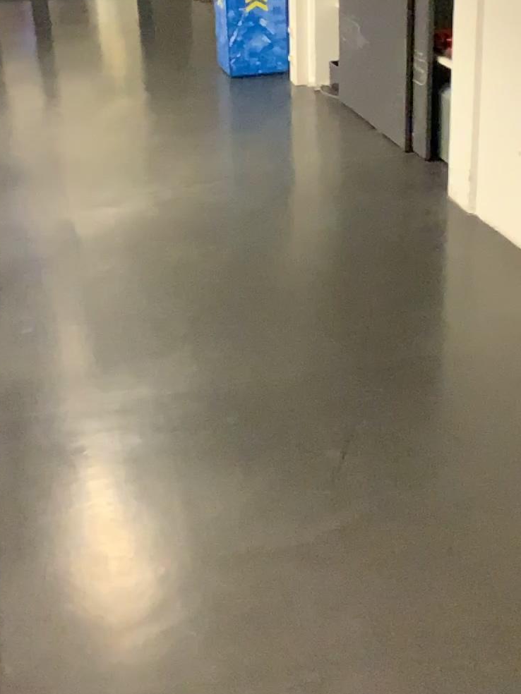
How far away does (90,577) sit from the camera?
239 centimetres

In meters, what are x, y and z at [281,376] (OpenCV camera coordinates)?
(0.06, 0.08, 3.15)

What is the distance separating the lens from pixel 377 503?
2593mm

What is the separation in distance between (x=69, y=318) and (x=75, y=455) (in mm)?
806

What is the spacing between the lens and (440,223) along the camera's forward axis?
4.21m

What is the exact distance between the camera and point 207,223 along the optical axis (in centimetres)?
425

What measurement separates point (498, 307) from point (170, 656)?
1.77 m

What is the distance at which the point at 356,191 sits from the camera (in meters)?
4.57

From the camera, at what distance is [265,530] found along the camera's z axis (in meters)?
2.52

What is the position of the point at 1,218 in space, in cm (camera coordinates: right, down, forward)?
(-99, -50, 436)

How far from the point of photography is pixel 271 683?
2.09 meters

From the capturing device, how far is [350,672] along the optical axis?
2104 mm

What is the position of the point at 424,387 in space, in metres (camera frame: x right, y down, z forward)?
(0.45, 0.11, 3.07)

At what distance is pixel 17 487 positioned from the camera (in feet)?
8.85
